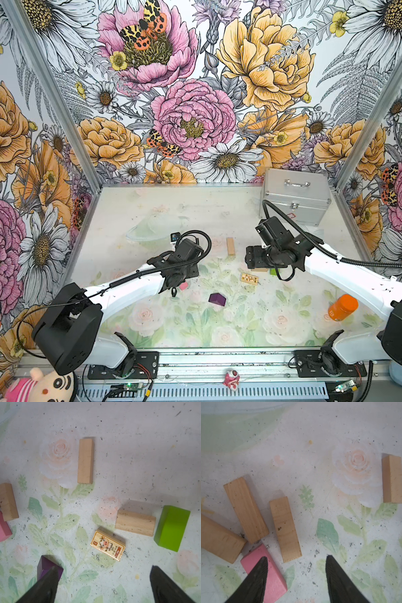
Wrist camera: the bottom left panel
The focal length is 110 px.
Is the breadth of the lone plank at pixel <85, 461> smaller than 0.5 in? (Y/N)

N

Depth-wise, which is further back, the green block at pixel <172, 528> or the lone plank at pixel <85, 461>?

Probably the lone plank.

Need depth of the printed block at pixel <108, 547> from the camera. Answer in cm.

Looks like 20.2 cm.

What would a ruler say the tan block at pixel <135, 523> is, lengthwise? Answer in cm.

close to 5.9 cm

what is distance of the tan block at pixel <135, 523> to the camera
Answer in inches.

Around 7.0 in.

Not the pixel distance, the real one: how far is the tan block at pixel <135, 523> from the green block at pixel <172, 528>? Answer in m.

My estimate is 0.053 m.

